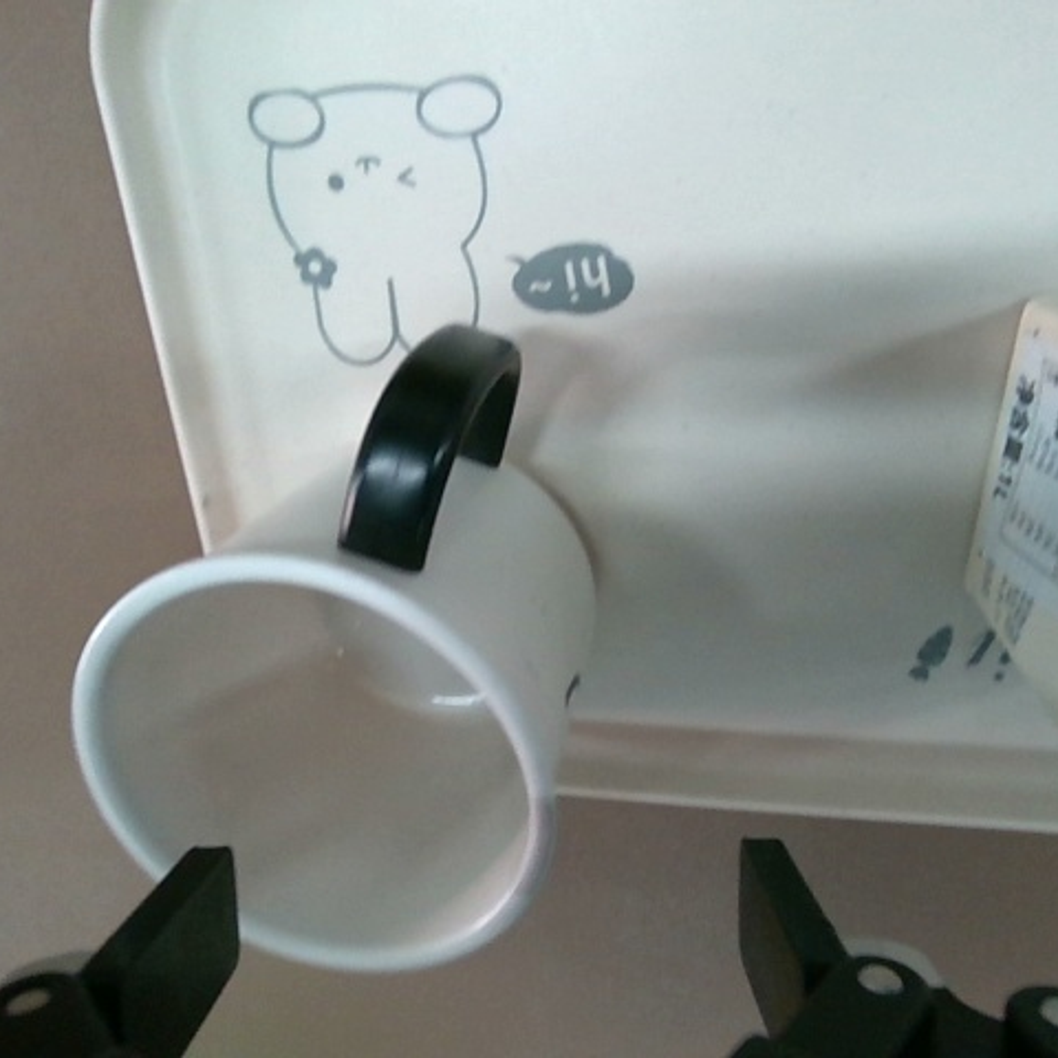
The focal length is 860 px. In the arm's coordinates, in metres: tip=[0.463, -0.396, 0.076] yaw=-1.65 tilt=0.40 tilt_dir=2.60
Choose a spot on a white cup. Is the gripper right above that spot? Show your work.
White cup: at (351, 759)
Going straight down, the gripper lands at: (500, 836)
Gap right in the picture ≈ -0.051 m
Gap up in the picture ≈ -0.020 m, after correcting for the viewing angle (in raw pixels, the point is above the landing spot)
Picture right, in the arm's axes = (cos(yaw), sin(yaw)) = (cos(-1.65), sin(-1.65)) = (-0.079, -0.997)
Picture up, in the arm's axes = (-sin(yaw), cos(yaw)) = (0.997, -0.079)
Move = gap right × picture right + gap up × picture up = -0.051 × (-0.079, -0.997) + (-0.020) × (0.997, -0.079) = (-0.016, 0.052) m
Goal = tip + move = (0.463, -0.396) + (-0.016, 0.052) = (0.447, -0.344) m
Length of the move = √((-0.016)² + 0.052²) = 0.054 m
Lined up (within 0.02 m)? 0.054 ≥ 0.02, so no
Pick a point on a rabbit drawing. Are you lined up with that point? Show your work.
Rabbit drawing: at (369, 217)
Going straight down, the gripper lands at: (500, 836)
Gap right in the picture ≈ -0.045 m
Gap up in the picture ≈ 0.110 m
Picture right, in the arm's axes = (cos(yaw), sin(yaw)) = (cos(-1.65), sin(-1.65)) = (-0.079, -0.997)
Picture up, in the arm's axes = (-sin(yaw), cos(yaw)) = (0.997, -0.079)
Move = gap right × picture right + gap up × picture up = -0.045 × (-0.079, -0.997) + 0.110 × (0.997, -0.079) = (0.113, 0.036) m
Goal = tip + move = (0.463, -0.396) + (0.113, 0.036) = (0.576, -0.360) m
Length of the move = √(0.113² + 0.036²) = 0.119 m
Lined up (within 0.02 m)? 0.119 ≥ 0.02, so no
